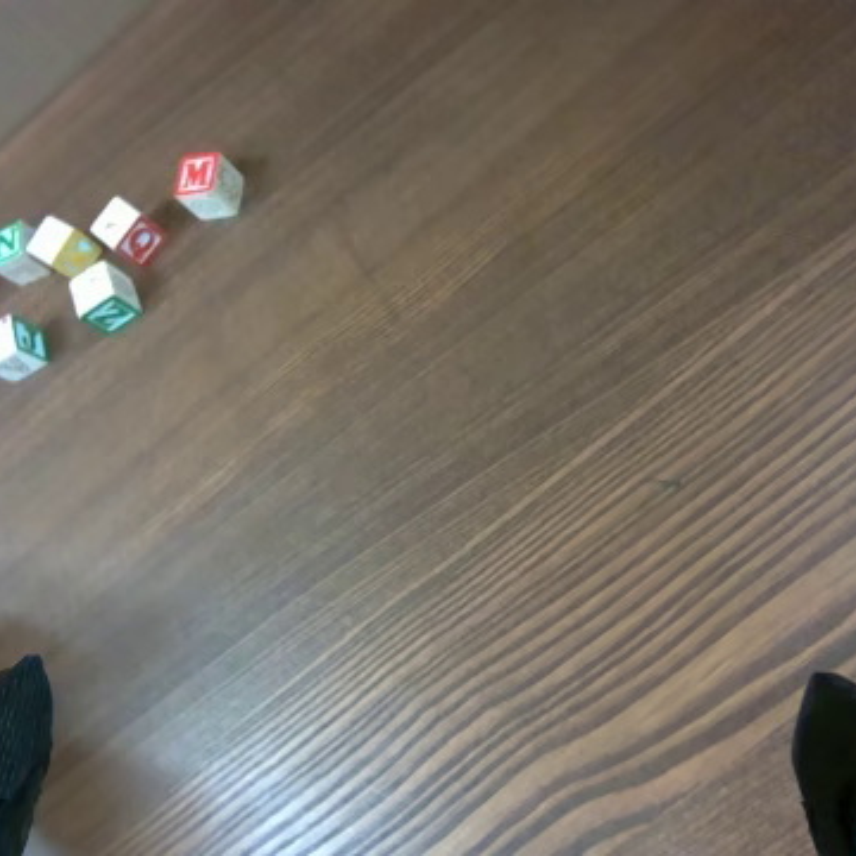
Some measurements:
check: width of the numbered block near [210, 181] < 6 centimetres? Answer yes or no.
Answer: yes
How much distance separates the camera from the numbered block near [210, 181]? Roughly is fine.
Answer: about 49 centimetres
